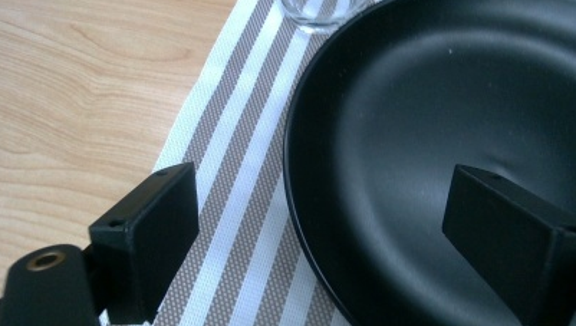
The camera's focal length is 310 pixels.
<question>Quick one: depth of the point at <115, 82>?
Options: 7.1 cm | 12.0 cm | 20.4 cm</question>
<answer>20.4 cm</answer>
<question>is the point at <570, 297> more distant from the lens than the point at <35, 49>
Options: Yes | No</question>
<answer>No</answer>
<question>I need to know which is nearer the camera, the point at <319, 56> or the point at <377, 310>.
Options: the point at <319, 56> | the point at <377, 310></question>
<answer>the point at <377, 310></answer>
